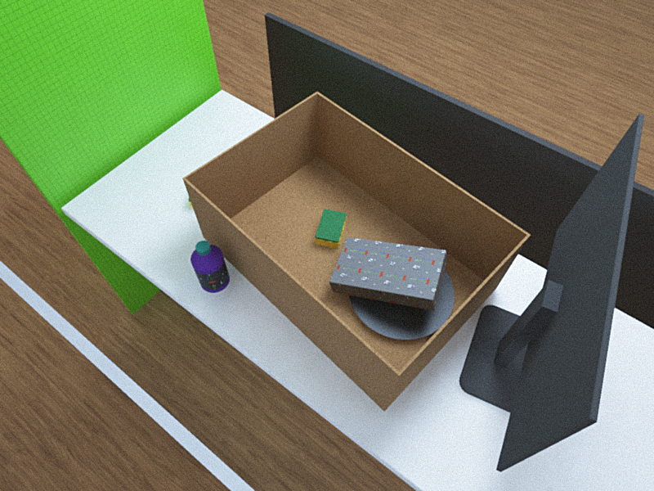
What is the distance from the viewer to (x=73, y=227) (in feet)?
4.381

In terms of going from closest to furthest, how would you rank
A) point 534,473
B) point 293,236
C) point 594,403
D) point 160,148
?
1. point 594,403
2. point 534,473
3. point 293,236
4. point 160,148

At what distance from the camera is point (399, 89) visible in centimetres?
137.5

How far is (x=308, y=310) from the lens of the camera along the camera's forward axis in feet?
3.056

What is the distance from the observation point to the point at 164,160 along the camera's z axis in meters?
1.342

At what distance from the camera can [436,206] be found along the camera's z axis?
1.099 m

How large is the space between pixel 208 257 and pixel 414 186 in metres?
0.490

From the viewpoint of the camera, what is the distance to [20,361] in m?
1.677

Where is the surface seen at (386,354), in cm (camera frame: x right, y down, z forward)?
(12.7, 23.4, 103.3)

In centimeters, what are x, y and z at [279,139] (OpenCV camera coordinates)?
(-11.5, -25.9, 117.7)

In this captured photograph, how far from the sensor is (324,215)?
3.931ft

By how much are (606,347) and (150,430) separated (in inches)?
55.99

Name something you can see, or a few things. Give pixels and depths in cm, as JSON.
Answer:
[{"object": "monitor", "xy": [559, 322], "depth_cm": 75.9}, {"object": "box", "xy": [390, 272], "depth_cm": 105.1}, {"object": "bottle", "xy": [210, 267], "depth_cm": 103.2}, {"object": "sponge", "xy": [330, 228], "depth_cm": 117.6}]

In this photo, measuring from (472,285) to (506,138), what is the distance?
41.6 centimetres

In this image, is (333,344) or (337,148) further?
(337,148)

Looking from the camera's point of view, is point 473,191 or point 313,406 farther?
point 473,191

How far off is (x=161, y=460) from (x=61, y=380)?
0.460 m

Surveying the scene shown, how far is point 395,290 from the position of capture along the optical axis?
3.342 ft
